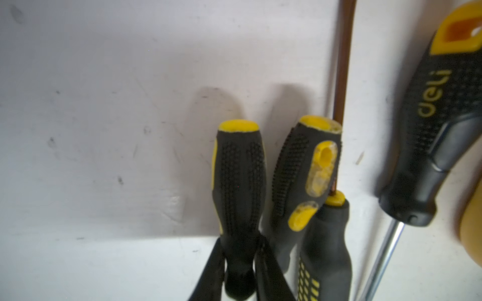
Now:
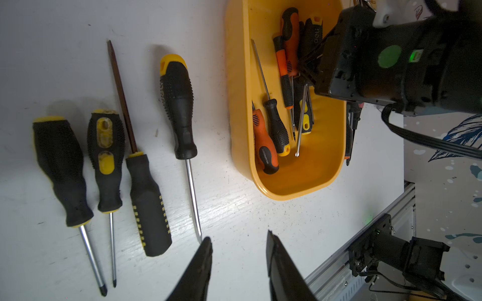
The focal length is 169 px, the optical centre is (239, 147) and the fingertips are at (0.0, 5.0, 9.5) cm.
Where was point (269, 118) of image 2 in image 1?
out of view
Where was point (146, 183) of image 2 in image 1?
[342, 253]
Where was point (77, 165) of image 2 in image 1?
[259, 210]
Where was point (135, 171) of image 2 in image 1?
[330, 230]
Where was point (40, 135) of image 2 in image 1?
[224, 153]
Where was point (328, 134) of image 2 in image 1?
out of view
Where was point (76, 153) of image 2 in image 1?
[261, 191]
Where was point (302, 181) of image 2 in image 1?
out of view
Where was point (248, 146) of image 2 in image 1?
out of view
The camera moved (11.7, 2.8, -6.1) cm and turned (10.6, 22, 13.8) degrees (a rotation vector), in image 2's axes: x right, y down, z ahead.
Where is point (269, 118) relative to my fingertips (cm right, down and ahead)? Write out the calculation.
Match in image 1: out of view, so can't triangulate
Depth by eye ≈ 24.0 cm
Right of the camera ≈ 4.2 cm
Down from the camera ≈ -3.9 cm
From the fingertips = (right, down, depth) - fingertips = (4.2, -3.9, 24.0) - (0.0, 5.0, 9.5) = (4.2, -8.9, 14.5) cm
Between the fingers? no
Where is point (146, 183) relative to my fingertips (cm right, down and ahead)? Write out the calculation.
Match in image 1: (342, 253)
Lens distortion: small
With the camera's turn undone = (342, 253) rotated by (-10.6, -22, -13.8) degrees = (297, 258)
Disparity in x = 297 - 146 = 151 px
Pixels from centre = 297 - 239 = 58 px
Depth = (focal length × move right - pixels from centre × move ahead) / disparity = (169 × 11.7 - 58 × (-6.1)) / 151 = (1977.3 - (-353.8)) / 151 = 2331.1 / 151 = 15.4 cm
Right of the camera ≈ -8.5 cm
Down from the camera ≈ 3.0 cm
From the fingertips = (right, down, depth) - fingertips = (-8.5, 3.0, 15.4) - (0.0, 5.0, 9.5) = (-8.5, -2.0, 5.9) cm
Between the fingers? no
